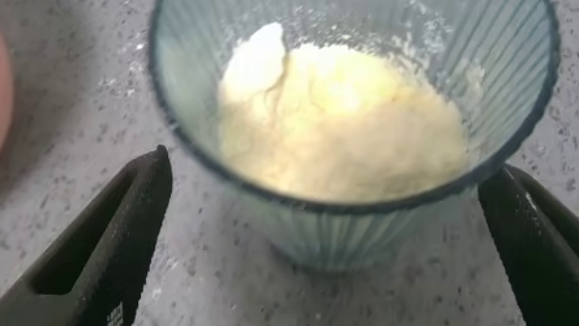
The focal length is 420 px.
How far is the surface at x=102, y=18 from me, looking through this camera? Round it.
Roughly 24 centimeters
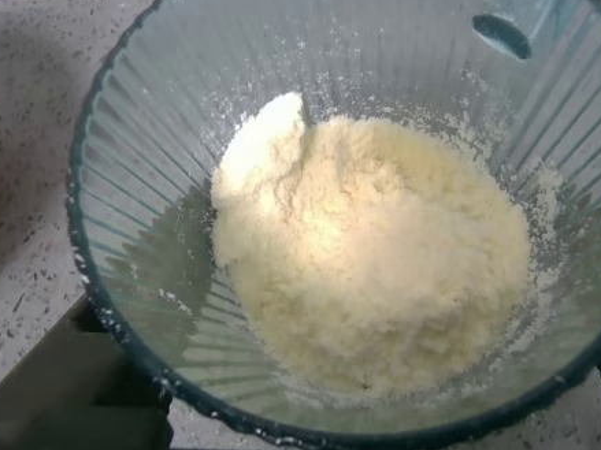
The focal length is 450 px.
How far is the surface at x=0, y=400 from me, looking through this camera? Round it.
Roughly 7 centimeters
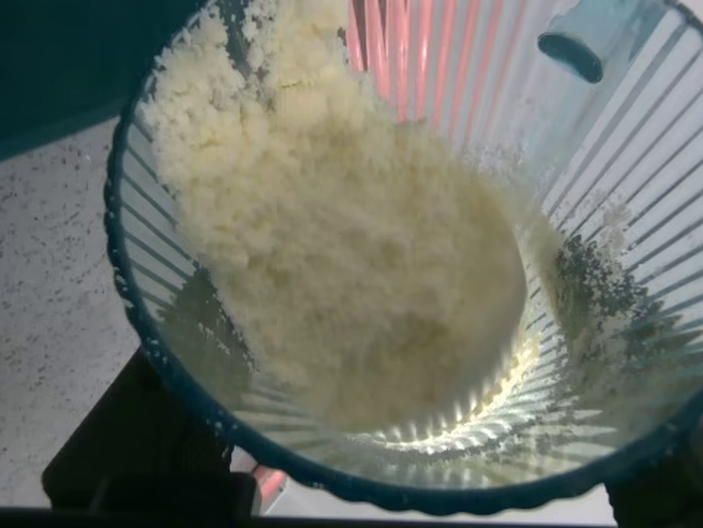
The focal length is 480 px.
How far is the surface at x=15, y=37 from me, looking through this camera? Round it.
Roughly 13 centimeters
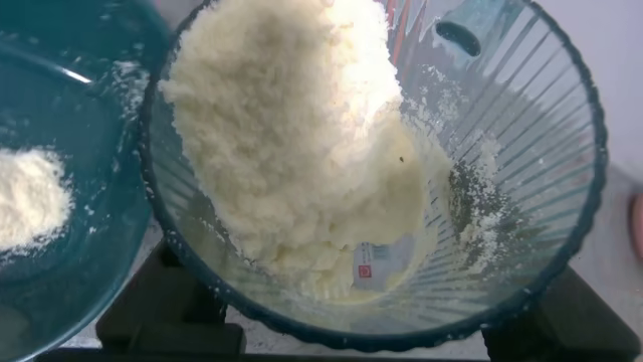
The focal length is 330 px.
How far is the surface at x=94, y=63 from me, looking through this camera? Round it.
Roughly 22 centimeters
